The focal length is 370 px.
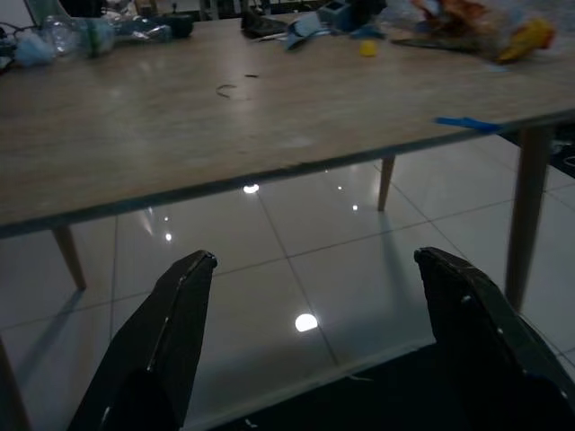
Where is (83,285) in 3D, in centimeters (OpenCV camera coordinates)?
(-58.8, 20.1, 103.4)

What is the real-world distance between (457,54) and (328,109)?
253 mm

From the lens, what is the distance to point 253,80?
44.9 centimetres

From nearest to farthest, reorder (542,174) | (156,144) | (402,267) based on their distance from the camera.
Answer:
(156,144), (542,174), (402,267)

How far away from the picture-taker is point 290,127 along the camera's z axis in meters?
0.349

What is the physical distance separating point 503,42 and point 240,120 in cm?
40.4

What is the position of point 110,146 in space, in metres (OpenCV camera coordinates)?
(-0.163, -0.061, 0.331)

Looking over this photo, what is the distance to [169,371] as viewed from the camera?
2.74 inches

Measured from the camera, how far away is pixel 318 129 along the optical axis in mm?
344

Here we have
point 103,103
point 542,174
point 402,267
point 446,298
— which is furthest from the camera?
point 402,267

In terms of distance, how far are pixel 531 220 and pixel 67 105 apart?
2.372ft

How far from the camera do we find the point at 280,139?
0.331 metres

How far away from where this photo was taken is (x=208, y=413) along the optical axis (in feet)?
2.555

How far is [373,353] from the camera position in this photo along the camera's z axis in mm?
867

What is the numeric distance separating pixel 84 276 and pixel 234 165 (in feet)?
3.154

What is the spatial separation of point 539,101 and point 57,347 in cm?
107.1

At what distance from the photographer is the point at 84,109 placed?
40.0cm

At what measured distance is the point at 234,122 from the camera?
0.362 meters

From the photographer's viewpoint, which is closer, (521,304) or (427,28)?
(427,28)

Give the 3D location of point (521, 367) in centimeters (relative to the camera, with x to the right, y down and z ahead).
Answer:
(4.0, 2.7, 6.4)

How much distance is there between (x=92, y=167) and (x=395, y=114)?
0.925 ft

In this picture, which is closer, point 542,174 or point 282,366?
point 542,174

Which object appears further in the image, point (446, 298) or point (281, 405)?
point (281, 405)
